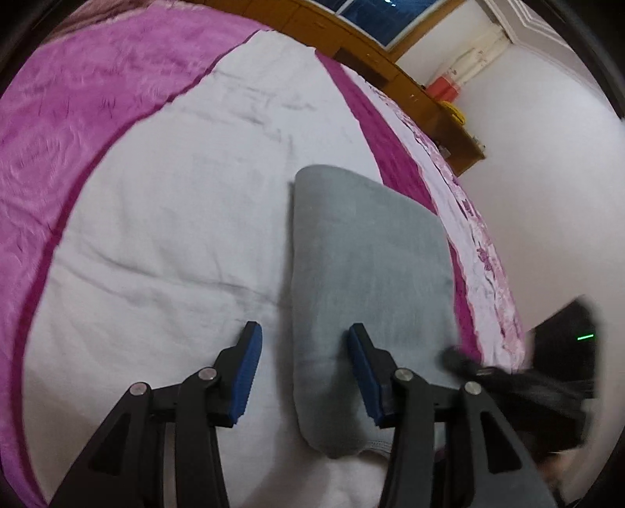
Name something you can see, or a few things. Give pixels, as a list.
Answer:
- small green light [585, 337]

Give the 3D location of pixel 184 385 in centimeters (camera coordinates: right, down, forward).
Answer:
(-4.0, 4.0, 6.5)

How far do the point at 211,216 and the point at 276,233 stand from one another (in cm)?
4.5

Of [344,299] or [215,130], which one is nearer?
[344,299]

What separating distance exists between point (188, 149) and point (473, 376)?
0.941ft

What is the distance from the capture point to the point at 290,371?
119mm

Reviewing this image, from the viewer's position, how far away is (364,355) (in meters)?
0.093

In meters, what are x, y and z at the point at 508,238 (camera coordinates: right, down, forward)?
(1.500, -0.197, 1.264)

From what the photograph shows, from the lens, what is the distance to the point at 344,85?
0.605 m

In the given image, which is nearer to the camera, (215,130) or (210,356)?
(210,356)

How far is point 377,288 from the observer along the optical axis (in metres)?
0.153

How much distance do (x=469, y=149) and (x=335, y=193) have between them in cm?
220.4

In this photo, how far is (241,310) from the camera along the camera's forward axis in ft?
0.393

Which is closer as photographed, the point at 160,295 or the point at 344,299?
the point at 160,295

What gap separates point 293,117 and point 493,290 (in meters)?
0.562

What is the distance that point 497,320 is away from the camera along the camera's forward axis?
0.384 meters

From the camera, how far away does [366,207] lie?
184 mm

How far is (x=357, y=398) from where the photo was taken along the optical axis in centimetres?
10.7
